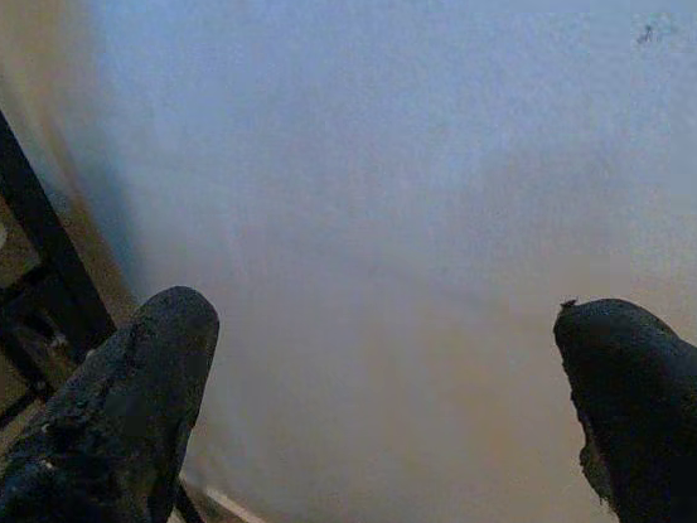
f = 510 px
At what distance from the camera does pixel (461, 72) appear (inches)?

7.8 in

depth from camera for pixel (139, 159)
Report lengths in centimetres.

34.4 cm

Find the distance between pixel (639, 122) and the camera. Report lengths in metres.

0.178 m

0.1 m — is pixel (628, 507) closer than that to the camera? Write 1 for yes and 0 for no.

1

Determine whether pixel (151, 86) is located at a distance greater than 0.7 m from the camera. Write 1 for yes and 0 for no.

0

